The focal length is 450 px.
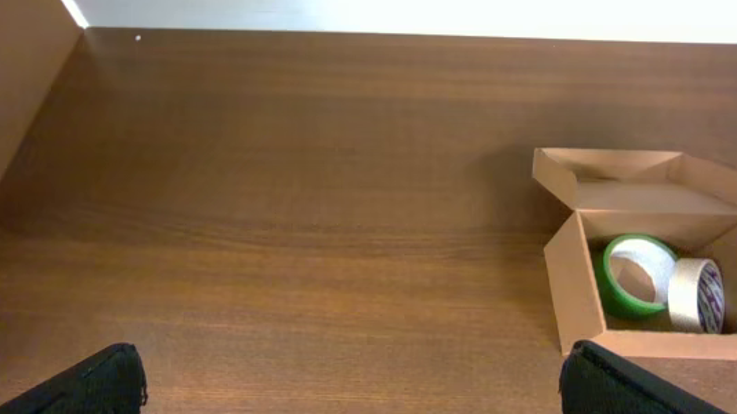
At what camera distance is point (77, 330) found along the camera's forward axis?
52.0 cm

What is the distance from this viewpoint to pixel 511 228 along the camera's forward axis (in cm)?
58.9

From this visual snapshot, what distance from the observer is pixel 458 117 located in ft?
2.242

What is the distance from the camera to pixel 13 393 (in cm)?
48.5

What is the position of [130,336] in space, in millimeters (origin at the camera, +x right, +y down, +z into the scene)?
(-279, 151, 517)

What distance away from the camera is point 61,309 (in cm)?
53.2

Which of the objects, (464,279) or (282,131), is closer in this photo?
(464,279)

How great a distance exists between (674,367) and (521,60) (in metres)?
0.498

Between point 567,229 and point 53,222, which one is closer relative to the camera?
point 567,229

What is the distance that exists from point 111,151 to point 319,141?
0.309 meters

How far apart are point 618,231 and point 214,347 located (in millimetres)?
490

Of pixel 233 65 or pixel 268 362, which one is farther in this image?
pixel 233 65

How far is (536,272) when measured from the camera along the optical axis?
21.93 inches

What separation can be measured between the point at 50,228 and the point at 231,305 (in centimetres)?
28.1

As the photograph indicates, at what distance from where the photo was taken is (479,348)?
512 mm

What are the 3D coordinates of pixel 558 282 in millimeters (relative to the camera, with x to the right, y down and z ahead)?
(221, 88, 524)

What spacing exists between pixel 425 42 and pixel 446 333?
49.6cm

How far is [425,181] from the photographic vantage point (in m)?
0.625

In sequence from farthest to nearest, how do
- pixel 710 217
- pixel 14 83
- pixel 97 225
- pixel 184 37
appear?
pixel 184 37, pixel 14 83, pixel 97 225, pixel 710 217

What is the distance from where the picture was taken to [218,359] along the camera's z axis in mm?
504

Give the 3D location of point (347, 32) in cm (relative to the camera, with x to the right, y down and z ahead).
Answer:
(-3.8, -30.5, 78.2)

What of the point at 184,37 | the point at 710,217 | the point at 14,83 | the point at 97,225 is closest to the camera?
the point at 710,217

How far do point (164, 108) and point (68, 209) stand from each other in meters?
0.204
